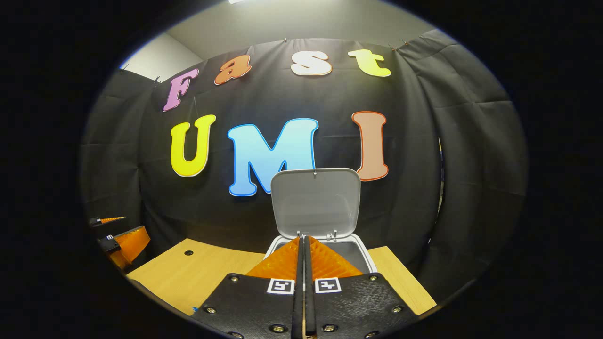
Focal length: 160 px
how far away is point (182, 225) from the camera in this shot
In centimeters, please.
56.4 cm, roughly.

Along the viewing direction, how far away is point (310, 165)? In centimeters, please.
Looks like 51.1 cm.

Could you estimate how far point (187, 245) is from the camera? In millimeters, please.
That's 551 mm.

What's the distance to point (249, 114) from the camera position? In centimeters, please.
52.7 cm, roughly.

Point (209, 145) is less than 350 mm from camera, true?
No

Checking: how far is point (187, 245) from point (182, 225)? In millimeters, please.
Roughly 132 mm.

